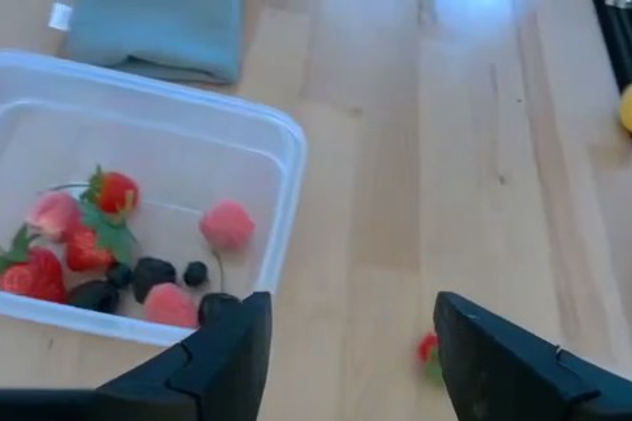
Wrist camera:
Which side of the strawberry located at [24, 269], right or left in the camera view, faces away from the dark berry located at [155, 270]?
Left.
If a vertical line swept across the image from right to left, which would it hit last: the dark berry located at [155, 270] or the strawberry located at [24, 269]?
The strawberry.
